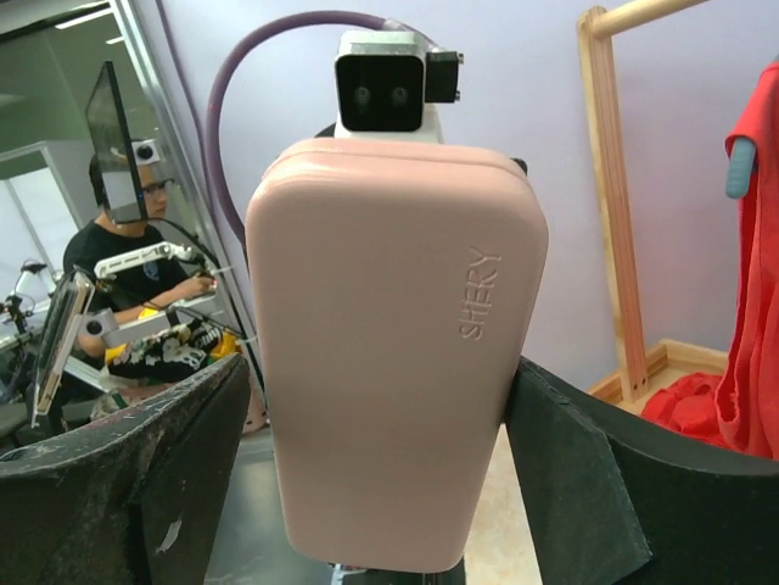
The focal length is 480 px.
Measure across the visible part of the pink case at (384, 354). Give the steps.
Actual size: about 6.7 cm
Edge pixels: (261, 345), (516, 365)
Size in the image = sqrt((516 - 261)^2 + (365 - 345)^2) = 256 px
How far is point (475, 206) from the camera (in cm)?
10.0
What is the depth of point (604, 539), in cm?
8.0
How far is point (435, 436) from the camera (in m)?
0.139
